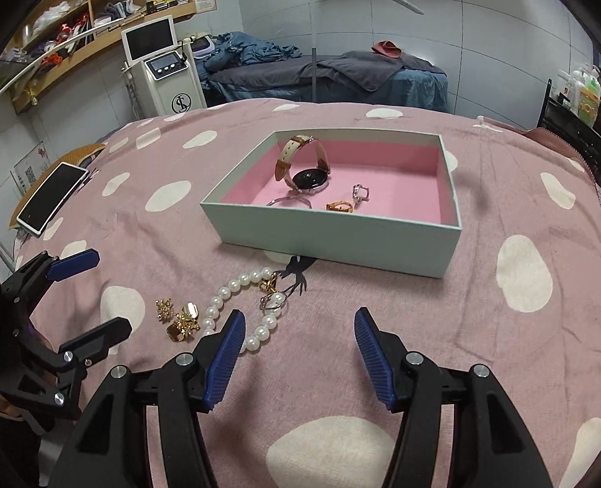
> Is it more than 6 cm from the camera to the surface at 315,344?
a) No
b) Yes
b
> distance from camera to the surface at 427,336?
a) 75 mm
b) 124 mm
b
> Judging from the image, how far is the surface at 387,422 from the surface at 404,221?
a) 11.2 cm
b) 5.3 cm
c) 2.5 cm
a
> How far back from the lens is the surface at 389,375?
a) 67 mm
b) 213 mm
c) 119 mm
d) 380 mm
a
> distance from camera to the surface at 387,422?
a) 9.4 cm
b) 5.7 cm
a
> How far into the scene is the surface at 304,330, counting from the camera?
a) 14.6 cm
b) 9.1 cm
a
